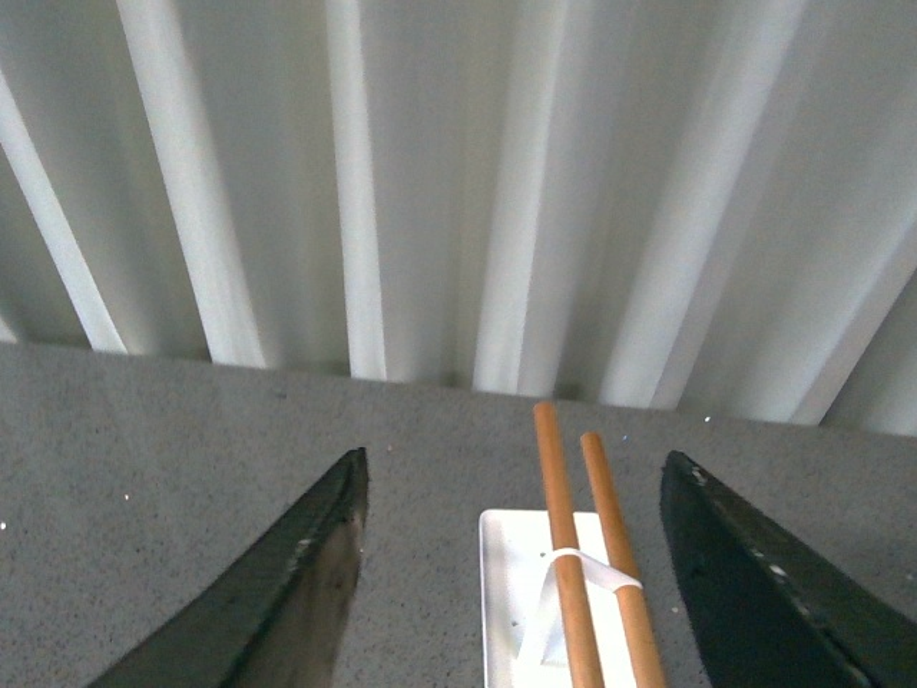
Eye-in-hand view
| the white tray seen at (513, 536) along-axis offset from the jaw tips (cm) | 25.6 |
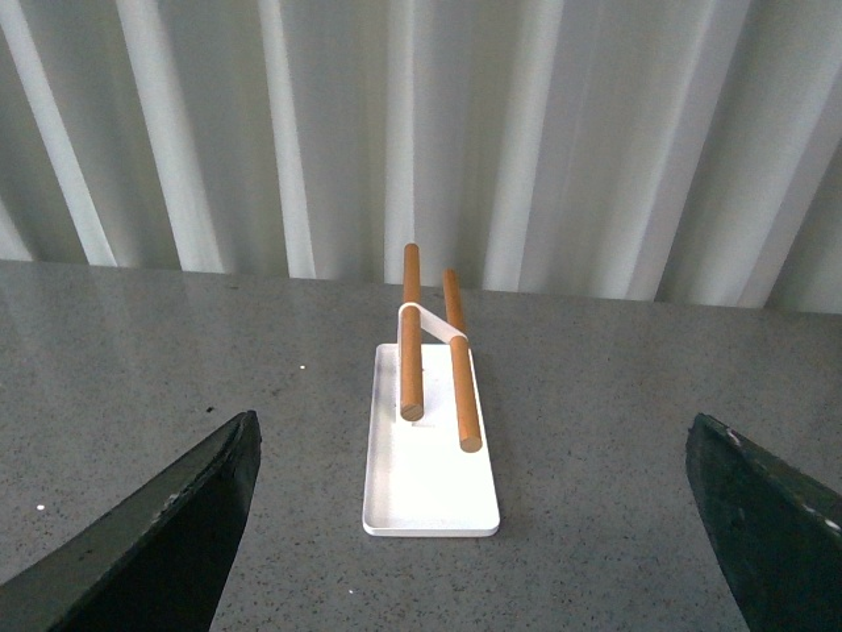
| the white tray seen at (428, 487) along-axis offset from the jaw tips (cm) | 23.3 |
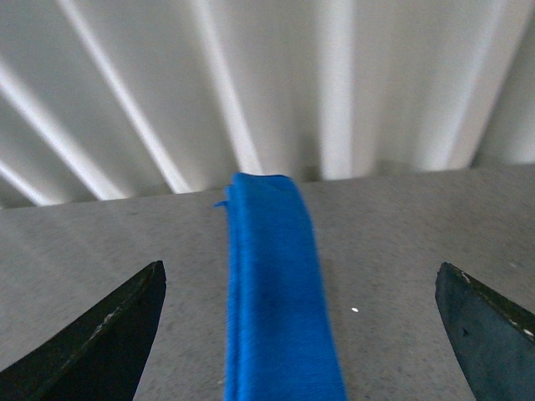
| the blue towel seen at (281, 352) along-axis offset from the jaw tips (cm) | 10.9 |
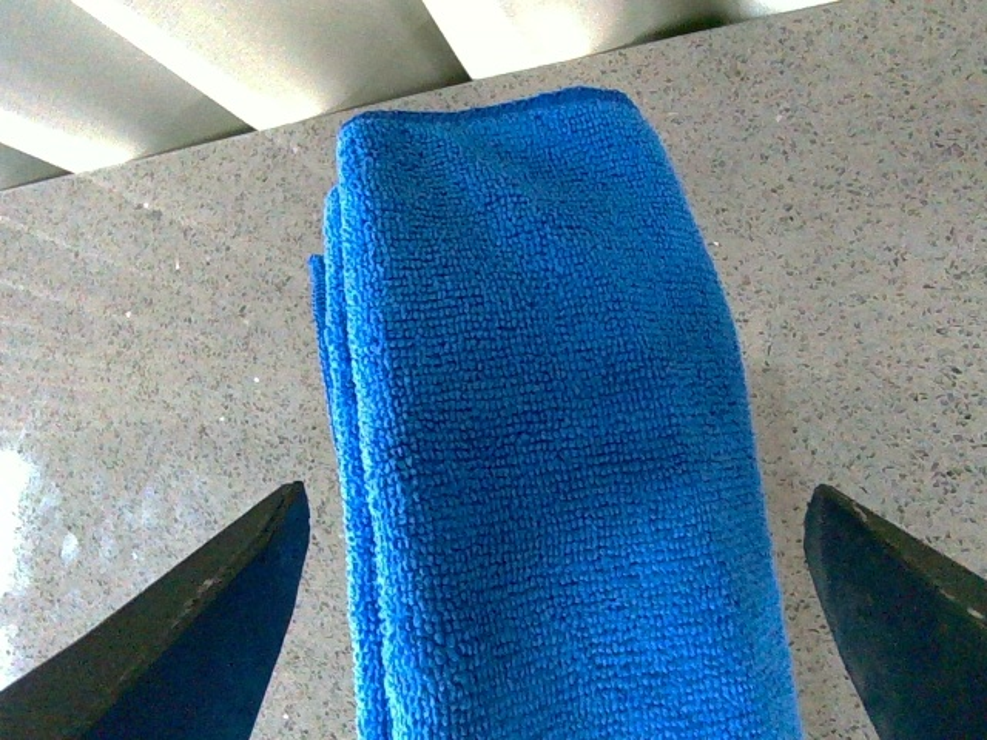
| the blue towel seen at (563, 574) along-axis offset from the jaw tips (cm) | 0.6 |
